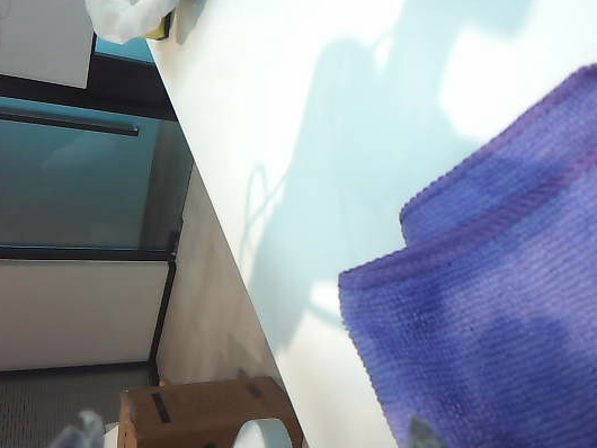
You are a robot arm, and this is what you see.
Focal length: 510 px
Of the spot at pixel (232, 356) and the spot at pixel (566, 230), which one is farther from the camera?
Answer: spot at pixel (232, 356)
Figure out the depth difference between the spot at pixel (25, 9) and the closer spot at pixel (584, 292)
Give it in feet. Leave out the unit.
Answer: 7.5
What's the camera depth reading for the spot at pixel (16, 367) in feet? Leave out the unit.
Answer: 12.5
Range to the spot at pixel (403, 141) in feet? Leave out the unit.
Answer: 0.7
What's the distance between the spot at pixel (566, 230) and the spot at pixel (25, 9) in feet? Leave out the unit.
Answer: 9.3
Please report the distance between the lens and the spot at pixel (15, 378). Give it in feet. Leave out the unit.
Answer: 12.3
